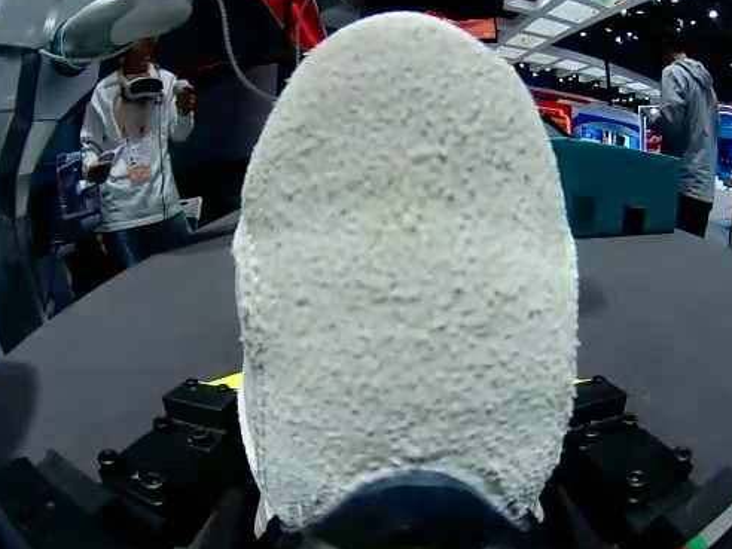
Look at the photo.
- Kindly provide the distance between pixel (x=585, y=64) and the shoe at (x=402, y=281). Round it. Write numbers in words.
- seven hundred thirty centimetres
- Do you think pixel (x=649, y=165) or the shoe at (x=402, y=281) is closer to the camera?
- the shoe at (x=402, y=281)
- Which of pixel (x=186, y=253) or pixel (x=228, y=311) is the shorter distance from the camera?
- pixel (x=228, y=311)
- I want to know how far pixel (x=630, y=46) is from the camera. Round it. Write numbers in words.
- three hundred eleven centimetres
